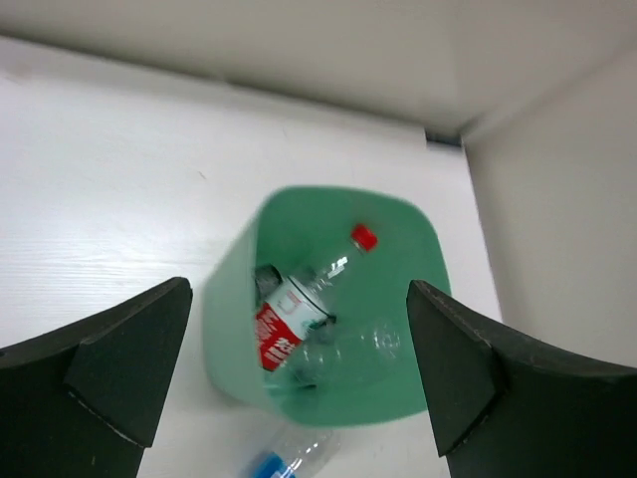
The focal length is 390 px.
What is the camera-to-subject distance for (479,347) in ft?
0.28

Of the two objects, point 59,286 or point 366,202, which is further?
point 59,286

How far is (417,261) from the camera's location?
41.4cm

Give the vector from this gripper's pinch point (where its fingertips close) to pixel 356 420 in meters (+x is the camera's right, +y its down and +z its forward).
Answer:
(0.044, 0.134, 0.180)

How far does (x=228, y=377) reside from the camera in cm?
38.3

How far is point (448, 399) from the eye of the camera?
0.10 m

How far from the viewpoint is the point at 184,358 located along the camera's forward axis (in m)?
0.50

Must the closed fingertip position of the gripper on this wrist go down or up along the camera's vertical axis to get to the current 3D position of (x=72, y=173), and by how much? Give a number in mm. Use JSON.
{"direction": "up", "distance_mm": 105}

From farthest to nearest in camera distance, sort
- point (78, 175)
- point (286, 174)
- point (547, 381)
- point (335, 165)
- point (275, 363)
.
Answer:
point (335, 165) > point (286, 174) > point (78, 175) > point (275, 363) > point (547, 381)

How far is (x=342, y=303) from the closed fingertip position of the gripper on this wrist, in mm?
369

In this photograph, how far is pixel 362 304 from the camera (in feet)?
1.59

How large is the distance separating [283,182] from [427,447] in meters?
0.48

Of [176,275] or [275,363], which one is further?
[176,275]

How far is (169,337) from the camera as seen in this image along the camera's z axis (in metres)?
0.13

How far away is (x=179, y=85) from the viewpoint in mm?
587

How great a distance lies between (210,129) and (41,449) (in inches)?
22.47

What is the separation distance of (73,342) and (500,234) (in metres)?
0.87

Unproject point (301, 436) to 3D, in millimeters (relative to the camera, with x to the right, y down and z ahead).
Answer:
(-13, 264, 530)

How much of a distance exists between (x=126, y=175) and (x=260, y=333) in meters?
0.29

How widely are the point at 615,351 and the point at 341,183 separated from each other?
53.8cm

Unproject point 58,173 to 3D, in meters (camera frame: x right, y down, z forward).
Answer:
(-0.317, -0.087, 0.485)

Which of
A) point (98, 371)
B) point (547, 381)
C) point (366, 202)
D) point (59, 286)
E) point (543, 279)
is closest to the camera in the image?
point (547, 381)

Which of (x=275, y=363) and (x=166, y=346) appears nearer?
(x=166, y=346)

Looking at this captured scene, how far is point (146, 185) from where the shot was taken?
530mm

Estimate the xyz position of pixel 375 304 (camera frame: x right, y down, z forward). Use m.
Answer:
(0.078, 0.074, 0.470)

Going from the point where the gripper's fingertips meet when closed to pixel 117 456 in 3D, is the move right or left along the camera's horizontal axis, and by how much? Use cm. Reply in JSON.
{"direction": "left", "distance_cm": 4.3}

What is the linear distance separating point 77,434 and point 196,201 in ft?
1.63
